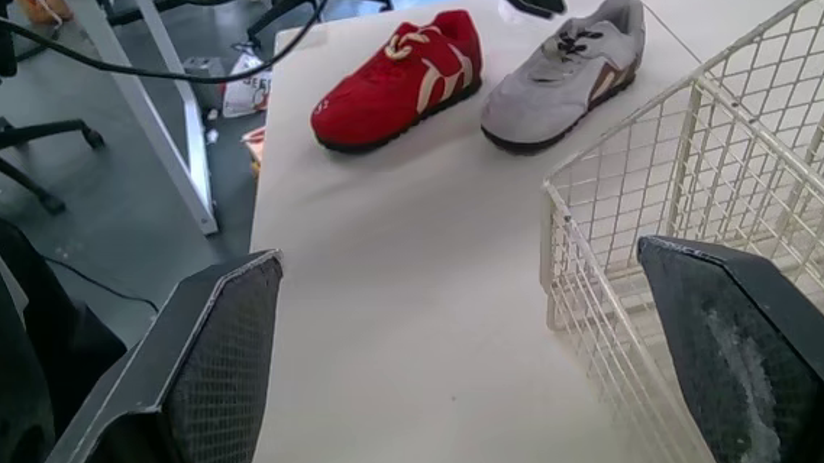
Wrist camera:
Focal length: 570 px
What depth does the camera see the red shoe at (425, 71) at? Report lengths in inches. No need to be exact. 18 in
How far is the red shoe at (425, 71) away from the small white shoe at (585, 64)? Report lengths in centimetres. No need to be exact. 13 cm
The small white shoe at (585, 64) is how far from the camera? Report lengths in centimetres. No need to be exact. 43 cm
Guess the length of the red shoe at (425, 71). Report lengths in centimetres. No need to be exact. 16 cm
